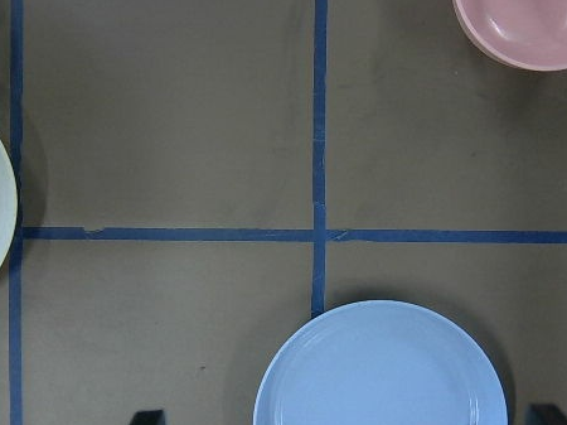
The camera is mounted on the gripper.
For this image, determine the depth of the blue plate at <381, 407>. In m, please. Digits only.
0.479
I'd like the distance from the camera to the spot at <484, 257>. In m, please. Digits only.
0.475
In this picture, how far from the camera is the spot at <66, 322>, in m? Digits only.
0.484
